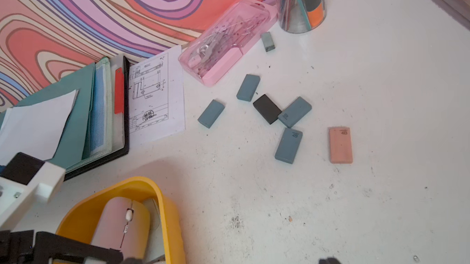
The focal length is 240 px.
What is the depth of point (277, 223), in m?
0.301
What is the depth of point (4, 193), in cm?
21.6
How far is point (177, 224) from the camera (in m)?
0.315
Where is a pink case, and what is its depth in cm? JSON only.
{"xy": [216, 49], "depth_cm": 46.0}
